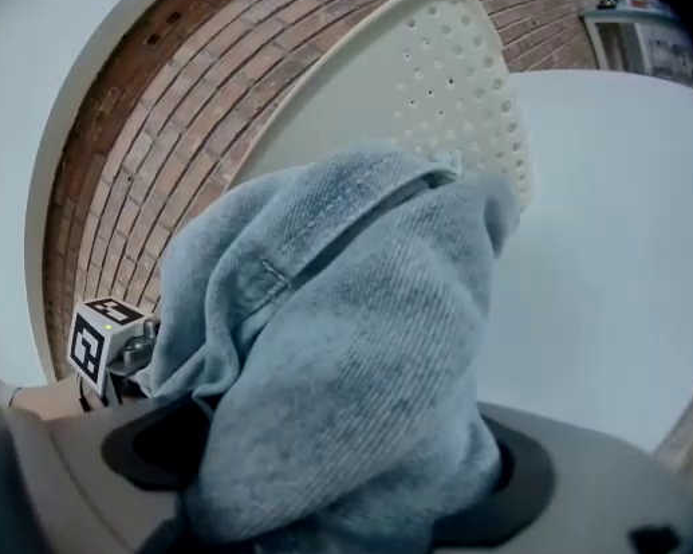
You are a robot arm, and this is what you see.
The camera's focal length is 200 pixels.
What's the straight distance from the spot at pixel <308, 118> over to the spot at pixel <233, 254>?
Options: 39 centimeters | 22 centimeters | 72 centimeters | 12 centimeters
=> 39 centimeters
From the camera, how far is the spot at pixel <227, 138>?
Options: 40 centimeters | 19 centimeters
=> 40 centimeters
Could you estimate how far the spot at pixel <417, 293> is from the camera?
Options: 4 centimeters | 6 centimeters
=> 6 centimeters
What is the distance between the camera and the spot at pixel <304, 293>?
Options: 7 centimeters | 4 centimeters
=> 7 centimeters
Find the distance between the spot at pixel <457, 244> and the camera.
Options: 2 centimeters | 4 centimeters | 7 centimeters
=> 7 centimeters
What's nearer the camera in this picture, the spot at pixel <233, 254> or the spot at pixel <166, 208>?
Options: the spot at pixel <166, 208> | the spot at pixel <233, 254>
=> the spot at pixel <233, 254>
